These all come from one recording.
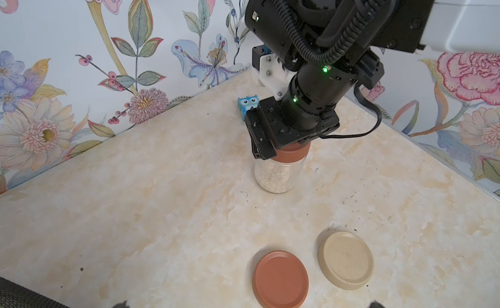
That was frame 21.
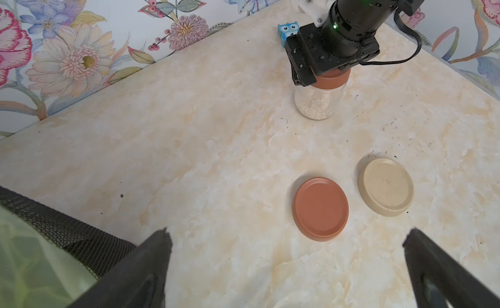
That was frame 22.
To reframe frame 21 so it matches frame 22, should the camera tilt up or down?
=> Down
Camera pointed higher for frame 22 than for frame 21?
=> No
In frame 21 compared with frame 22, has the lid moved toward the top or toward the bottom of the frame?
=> Toward the bottom
